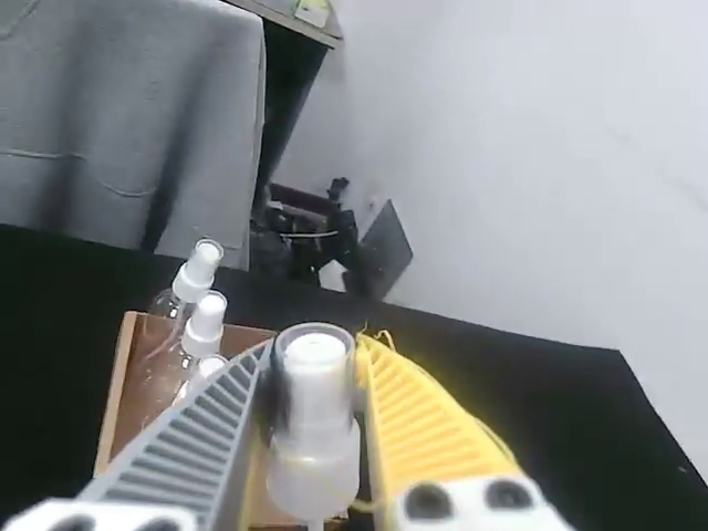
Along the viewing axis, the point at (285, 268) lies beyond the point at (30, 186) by 42.1 inches.
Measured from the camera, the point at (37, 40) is 19.8 inches away.
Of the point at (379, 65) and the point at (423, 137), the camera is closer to the point at (423, 137).
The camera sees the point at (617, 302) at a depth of 31.0 inches.
